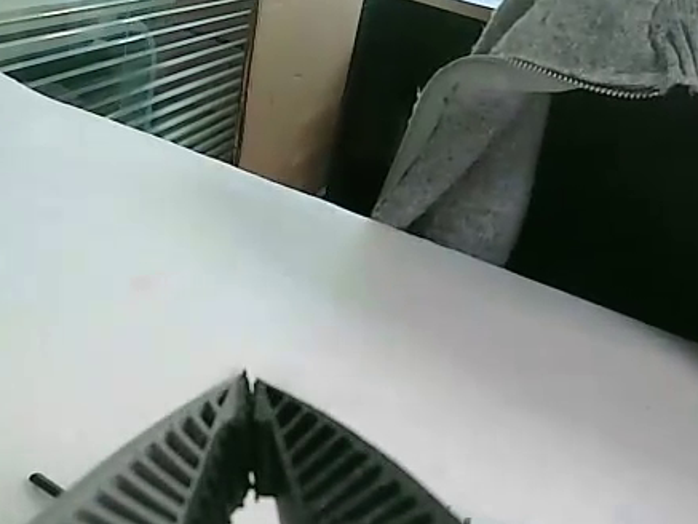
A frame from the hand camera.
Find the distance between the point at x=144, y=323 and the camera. about 13.7 in
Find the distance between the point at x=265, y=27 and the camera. about 43.9 in
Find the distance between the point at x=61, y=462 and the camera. about 10.5 in
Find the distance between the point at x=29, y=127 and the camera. about 19.8 in
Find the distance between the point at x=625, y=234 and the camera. about 19.3 in
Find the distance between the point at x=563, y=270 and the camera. about 20.8 in
